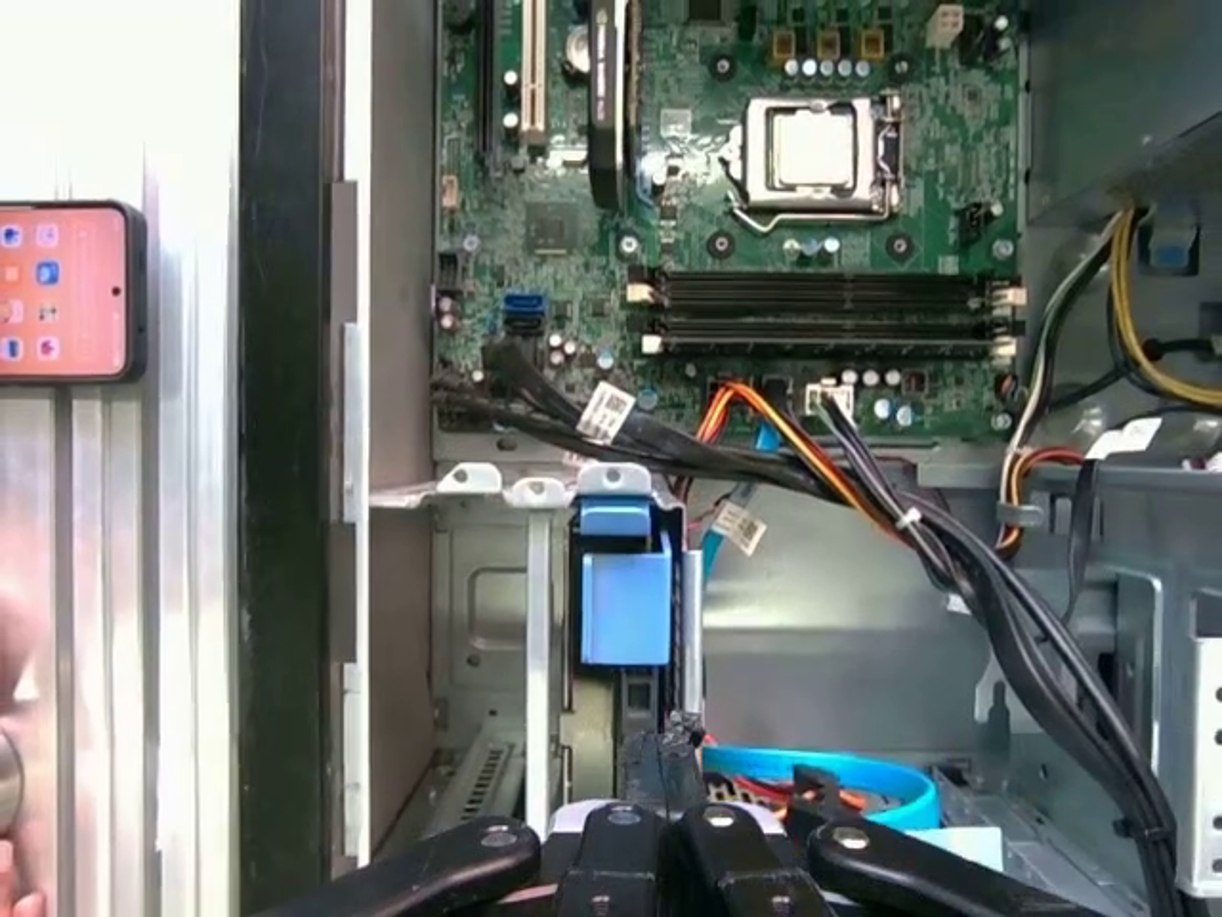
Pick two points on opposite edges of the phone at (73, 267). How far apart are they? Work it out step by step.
Physical size ≈ 7.8 cm
Edge pixels: (73, 201), (73, 381)
Apparent size = 381 - 201 = 180 px
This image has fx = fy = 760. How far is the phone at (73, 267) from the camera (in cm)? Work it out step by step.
Depth = focal length * physical size / apparent size = 760 * 7.8 / 180 = 32.9 cm
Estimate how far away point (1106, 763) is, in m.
0.209
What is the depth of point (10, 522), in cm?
34.0
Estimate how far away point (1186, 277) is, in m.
0.326
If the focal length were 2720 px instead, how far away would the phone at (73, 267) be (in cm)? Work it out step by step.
Depth = focal length * physical size / apparent size = 2720 * 7.8 / 180 = 117.9 cm
